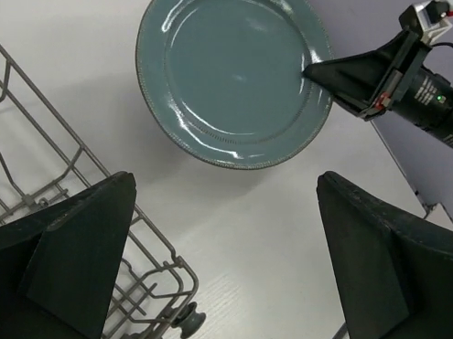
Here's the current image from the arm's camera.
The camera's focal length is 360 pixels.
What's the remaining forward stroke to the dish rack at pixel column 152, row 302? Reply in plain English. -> Approx. 21 mm.
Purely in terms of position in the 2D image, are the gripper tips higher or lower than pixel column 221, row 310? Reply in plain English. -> The gripper tips are higher in the 2D image.
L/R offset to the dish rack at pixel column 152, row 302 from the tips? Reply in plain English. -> 89 mm to the left, more or less.
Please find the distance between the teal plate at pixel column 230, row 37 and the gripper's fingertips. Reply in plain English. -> It's 245 mm.
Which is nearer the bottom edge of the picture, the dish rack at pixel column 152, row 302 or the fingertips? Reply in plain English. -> The dish rack at pixel column 152, row 302 is nearer the bottom of the picture than the fingertips.
